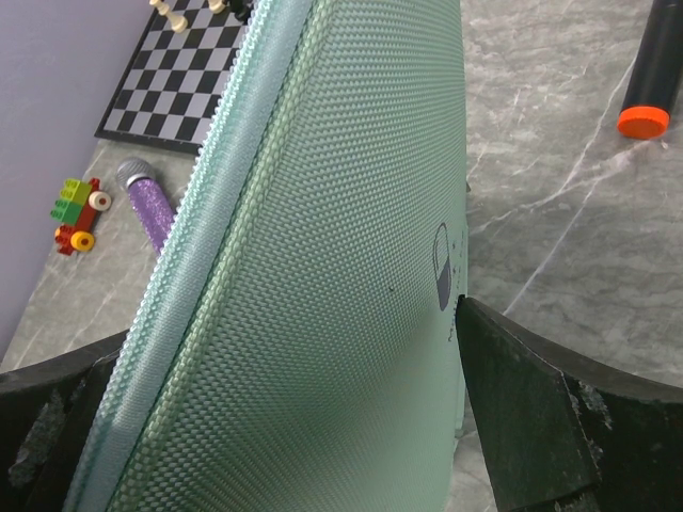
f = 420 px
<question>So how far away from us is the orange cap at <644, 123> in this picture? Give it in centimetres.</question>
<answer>Approx. 31.1 cm</answer>
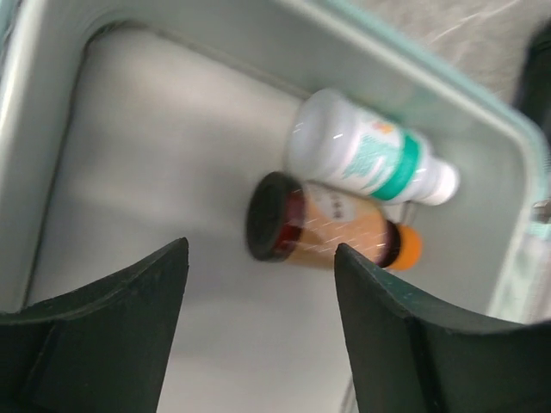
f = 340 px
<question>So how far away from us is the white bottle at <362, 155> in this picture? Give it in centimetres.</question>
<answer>Approx. 15.7 cm</answer>
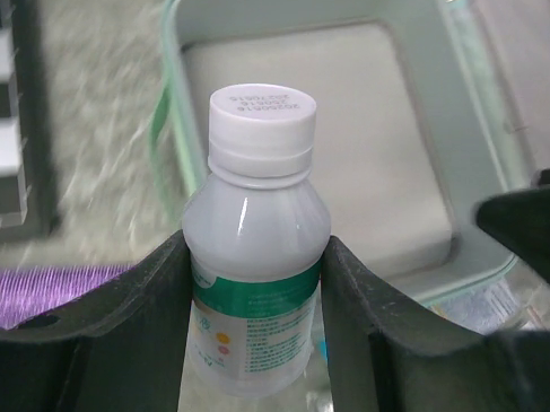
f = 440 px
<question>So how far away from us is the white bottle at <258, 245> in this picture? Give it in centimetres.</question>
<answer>Approx. 11.8 cm</answer>
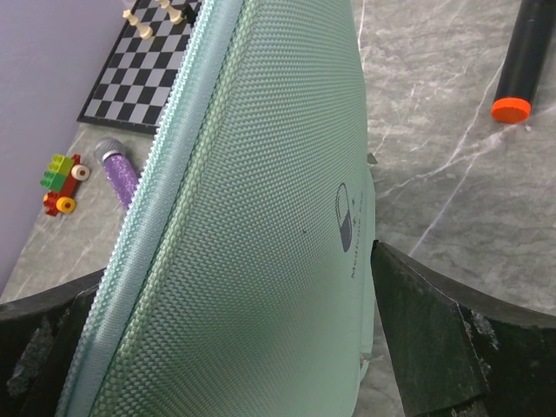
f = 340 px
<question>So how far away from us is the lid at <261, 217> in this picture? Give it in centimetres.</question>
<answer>Approx. 8.0 cm</answer>
